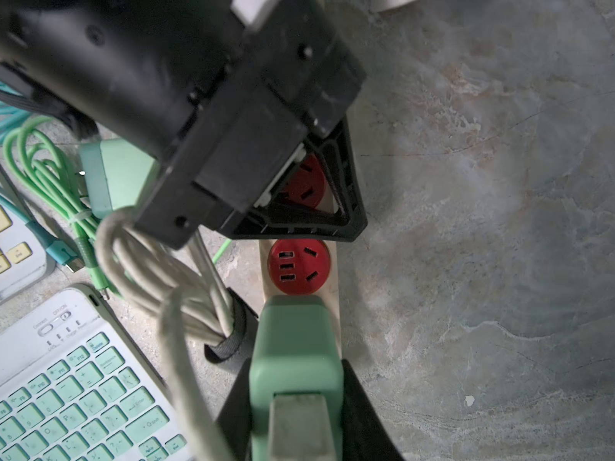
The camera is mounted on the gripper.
(1) Is the cream plug seen at x=299, y=423 further away from the camera than point x=22, y=362?
Solution: No.
(2) I need to know: is point x=549, y=395 over 0.13 metres from the camera?
Solution: Yes.
(3) Please tell me the depth of point x=181, y=116 as seen from the camera. In metres, please. Roughly is fine.
Solution: Around 0.07 metres.
(4) Quick one: depth of the green adapter seen at x=295, y=343? In metres, please. Roughly is fine.
Solution: Around 0.08 metres.
(5) What's the depth of point x=551, y=372 in this frame? In metres, please. Roughly is fine.
Solution: Around 0.22 metres.
